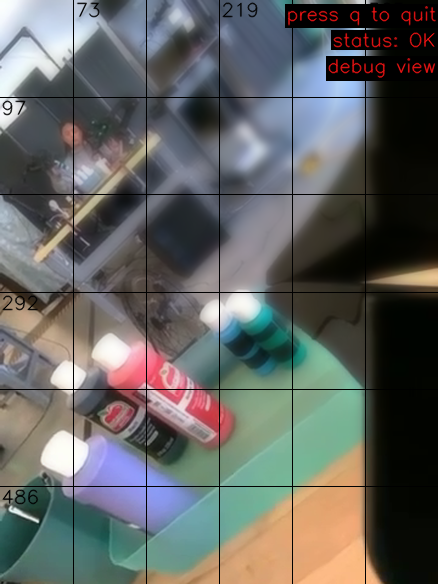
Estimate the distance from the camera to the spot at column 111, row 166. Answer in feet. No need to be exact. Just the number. 11
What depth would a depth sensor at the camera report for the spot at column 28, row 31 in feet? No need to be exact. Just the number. 10
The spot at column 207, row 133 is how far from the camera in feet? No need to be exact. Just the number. 14
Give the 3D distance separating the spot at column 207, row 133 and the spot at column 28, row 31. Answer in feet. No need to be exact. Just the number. 6
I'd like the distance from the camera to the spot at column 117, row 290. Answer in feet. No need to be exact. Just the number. 11
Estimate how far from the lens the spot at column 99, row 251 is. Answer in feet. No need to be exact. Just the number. 10
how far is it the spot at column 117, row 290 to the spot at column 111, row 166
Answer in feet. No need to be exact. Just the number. 3
